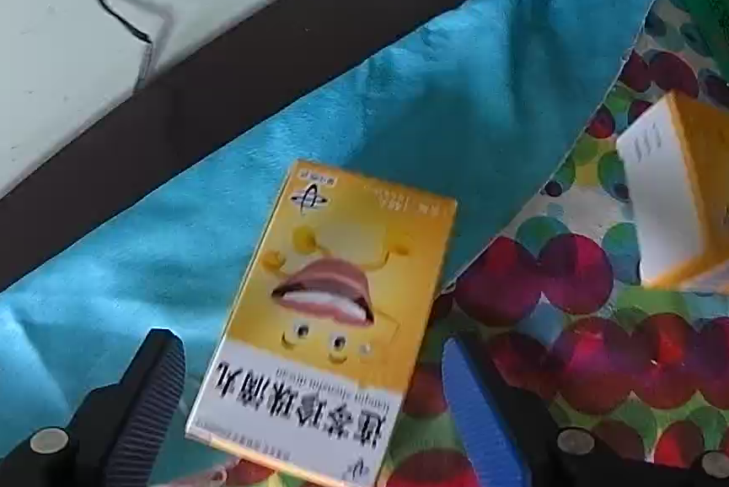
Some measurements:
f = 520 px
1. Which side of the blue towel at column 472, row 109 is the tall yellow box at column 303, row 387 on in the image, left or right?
Left.
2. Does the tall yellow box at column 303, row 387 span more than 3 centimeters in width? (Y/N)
Y.
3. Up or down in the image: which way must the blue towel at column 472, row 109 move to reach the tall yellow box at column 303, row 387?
Down.
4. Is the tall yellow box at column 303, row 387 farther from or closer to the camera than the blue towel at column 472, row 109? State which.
Closer.
